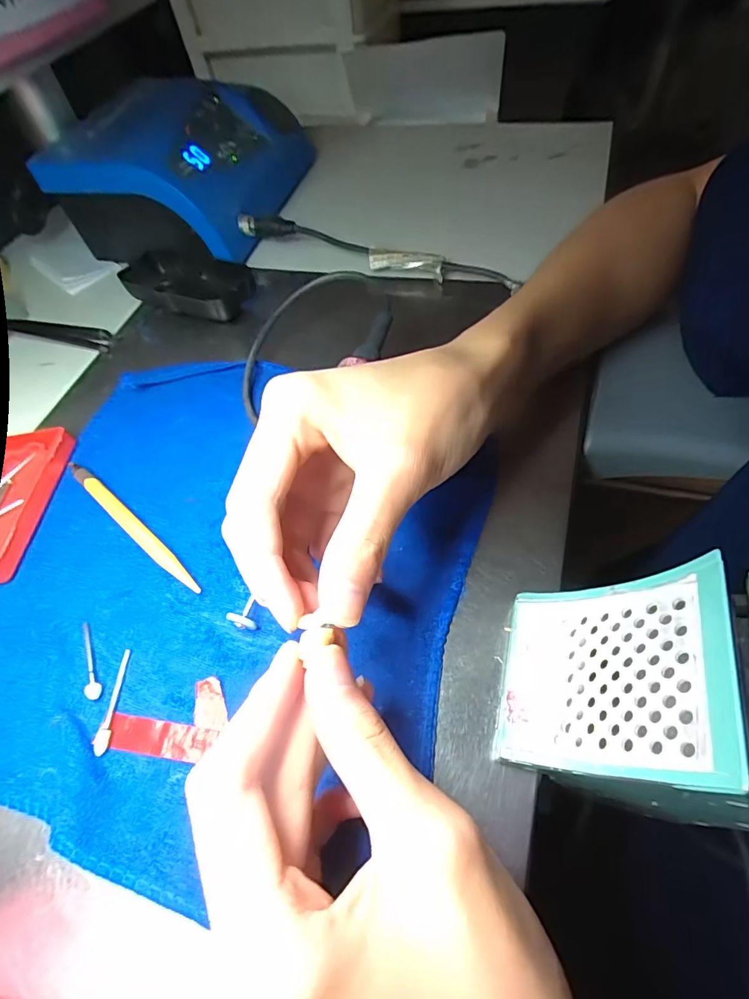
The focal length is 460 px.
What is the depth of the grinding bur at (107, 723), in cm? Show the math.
Edge pixels: (125, 650), (100, 757)
Actual span across the view ≈ 5.1 cm
Span in pixels = √((125 − 100)² + (757 − 650)²) = 110 px
Depth = focal length × actual span ÷ span in pixels = 460 × 5.1 ÷ 110 = 21.3 cm
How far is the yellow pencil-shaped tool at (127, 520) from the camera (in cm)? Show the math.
Edge pixels: (70, 464), (199, 593)
Actual span across the view ≈ 10.4 cm
Span in pixels = √((199 − 70)² + (593 − 464)²) = 182 px
Depth = focal length × actual span ÷ span in pixels = 460 × 10.4 ÷ 182 = 26.3 cm
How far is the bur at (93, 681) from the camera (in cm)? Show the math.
Edge pixels: (87, 623), (88, 700)
Actual span across the view ≈ 3.7 cm
Span in pixels = √((88 − 87)² + (700 − 623)²) = 77 px
Depth = focal length × actual span ÷ span in pixels = 460 × 3.7 ÷ 77 = 22.1 cm
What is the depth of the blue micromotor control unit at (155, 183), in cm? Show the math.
Edge pixels: (27, 162), (314, 160)
Actual span across the view ≈ 26.8 cm
Span in pixels = √((314 − 27)² + (162 − 160)²) = 287 px
Depth = focal length × actual span ÷ span in pixels = 460 × 26.8 ÷ 287 = 43.0 cm
